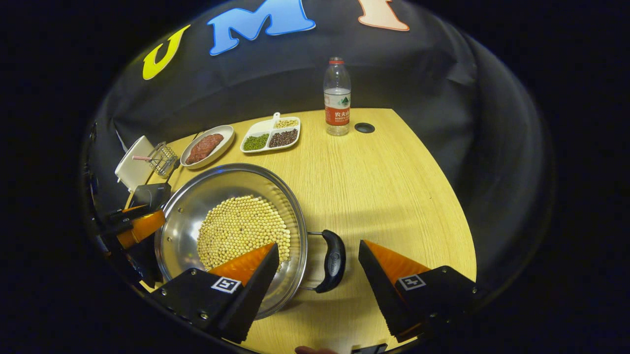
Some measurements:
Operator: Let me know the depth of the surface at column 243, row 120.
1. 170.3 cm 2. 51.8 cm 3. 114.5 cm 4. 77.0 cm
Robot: 2
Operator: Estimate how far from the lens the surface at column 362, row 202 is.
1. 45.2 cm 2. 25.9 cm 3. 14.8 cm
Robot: 2
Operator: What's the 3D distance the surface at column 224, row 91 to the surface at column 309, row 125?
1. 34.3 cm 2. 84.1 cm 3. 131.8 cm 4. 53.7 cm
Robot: 1
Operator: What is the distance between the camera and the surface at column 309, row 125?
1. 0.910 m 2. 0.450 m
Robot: 2
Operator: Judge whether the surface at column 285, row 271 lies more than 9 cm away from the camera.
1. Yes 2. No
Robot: 1
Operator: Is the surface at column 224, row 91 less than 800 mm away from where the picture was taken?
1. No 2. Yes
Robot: 2
